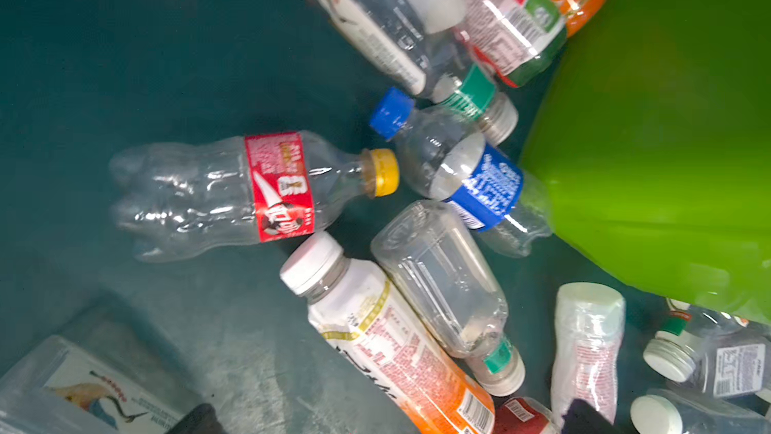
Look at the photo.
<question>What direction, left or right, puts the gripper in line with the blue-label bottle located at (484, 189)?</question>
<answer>right</answer>
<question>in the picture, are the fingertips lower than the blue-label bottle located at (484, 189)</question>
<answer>yes</answer>
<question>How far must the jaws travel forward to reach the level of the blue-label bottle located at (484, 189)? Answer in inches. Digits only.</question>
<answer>6.2</answer>
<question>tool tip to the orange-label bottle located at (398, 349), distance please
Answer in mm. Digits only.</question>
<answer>132</answer>
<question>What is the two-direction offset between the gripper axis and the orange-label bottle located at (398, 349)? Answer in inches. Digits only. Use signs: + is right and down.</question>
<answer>0.3, 3.3</answer>
